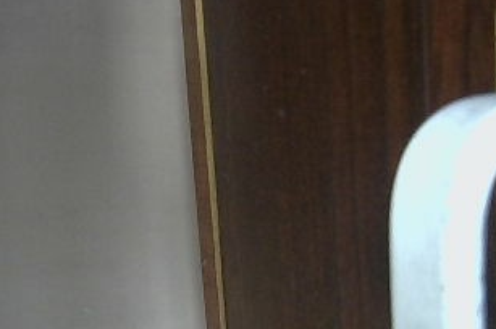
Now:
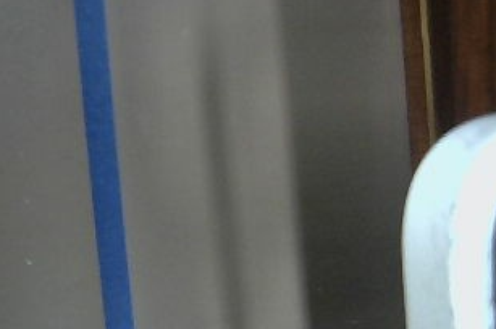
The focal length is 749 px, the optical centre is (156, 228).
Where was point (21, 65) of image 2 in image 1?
out of view
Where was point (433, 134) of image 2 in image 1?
[209, 148]
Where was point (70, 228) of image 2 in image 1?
out of view
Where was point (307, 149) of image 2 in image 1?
[72, 159]
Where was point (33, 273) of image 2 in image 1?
out of view
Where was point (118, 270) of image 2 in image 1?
out of view
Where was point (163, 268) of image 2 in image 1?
out of view
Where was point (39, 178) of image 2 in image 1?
out of view
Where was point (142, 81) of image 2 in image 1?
out of view
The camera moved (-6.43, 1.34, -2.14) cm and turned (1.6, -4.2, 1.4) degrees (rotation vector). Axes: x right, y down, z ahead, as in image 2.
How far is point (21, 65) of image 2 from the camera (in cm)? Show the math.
Same point in image 1: out of view, so can't triangulate
Depth: about 23.4 cm
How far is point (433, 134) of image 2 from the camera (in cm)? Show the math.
Same point in image 1: (209, 148)
Lens distortion: small
Corrected for the turn = (209, 148) rotated by (-1.6, 4.2, -1.4) degrees = (263, 167)
Disparity in x = 263 - 433 = -170 px
Pixels from centre = 263 - 156 = 107 px
Depth = (focal length * move right - pixels from centre * move ahead) / disparity = (749 * (-6.43) - 107 * (-2.14)) / (-170) = (-4816.07 - (-228.98)) / (-170) = -4587.09 / (-170) = 27.0 cm
